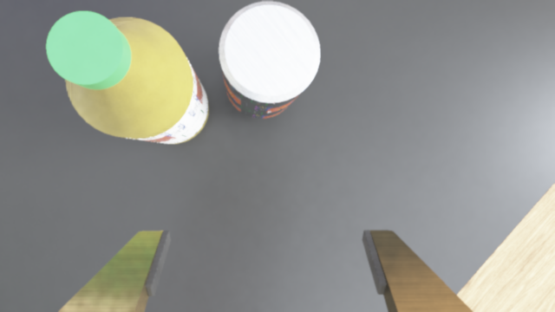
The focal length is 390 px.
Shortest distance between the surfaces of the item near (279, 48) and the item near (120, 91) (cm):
1.8
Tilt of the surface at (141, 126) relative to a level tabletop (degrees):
63
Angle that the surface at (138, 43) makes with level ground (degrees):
63
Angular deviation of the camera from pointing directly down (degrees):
5
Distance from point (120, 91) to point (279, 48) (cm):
10.8
